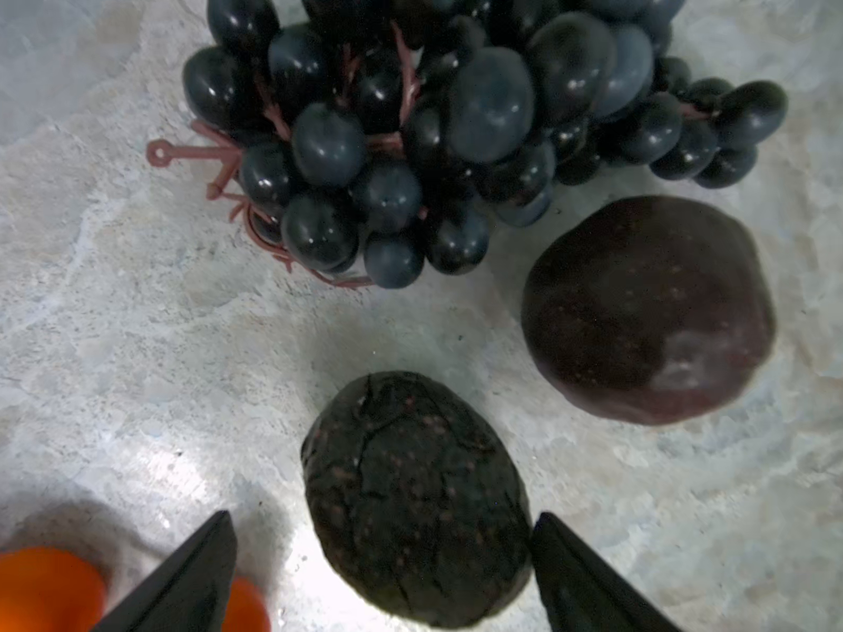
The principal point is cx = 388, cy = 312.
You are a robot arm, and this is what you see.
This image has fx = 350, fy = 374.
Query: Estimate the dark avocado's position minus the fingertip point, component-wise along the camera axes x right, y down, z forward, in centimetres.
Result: (0.8, -1.6, -1.8)
